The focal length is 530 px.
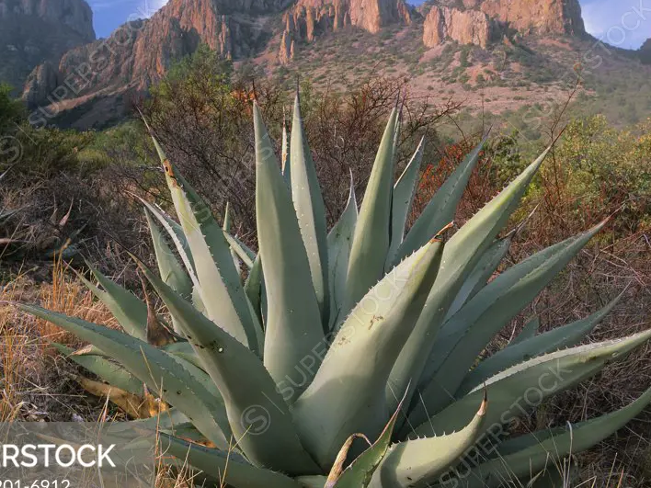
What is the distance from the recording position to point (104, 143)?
18825mm

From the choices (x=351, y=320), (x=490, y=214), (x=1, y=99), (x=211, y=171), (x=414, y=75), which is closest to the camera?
(x=351, y=320)

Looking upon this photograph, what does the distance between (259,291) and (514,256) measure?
3.42 metres

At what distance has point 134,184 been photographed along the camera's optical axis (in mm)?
8487

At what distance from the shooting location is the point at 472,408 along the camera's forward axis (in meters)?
1.49

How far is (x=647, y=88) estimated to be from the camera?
31322mm

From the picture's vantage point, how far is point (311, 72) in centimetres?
4244

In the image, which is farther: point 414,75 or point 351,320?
point 414,75

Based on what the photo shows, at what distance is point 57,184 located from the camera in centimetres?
842

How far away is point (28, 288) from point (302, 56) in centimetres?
5352

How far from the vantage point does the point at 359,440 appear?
1501 mm

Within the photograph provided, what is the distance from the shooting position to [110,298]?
1.94 metres

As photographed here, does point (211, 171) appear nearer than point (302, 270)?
No

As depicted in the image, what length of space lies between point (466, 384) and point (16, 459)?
5.87 ft

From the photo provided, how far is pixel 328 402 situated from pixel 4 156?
36.0ft

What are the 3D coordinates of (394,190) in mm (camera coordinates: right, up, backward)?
(266, 208, -2062)

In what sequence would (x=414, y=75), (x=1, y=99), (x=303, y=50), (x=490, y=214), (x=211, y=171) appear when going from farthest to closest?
1. (x=303, y=50)
2. (x=414, y=75)
3. (x=1, y=99)
4. (x=211, y=171)
5. (x=490, y=214)

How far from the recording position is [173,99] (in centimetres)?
1005

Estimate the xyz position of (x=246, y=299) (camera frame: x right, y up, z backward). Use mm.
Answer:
(-263, -183, -1782)

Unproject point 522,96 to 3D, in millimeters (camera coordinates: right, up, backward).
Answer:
(11453, 8560, -30746)

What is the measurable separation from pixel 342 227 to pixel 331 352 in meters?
0.80

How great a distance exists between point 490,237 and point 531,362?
14.9 inches

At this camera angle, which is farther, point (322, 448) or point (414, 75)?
point (414, 75)
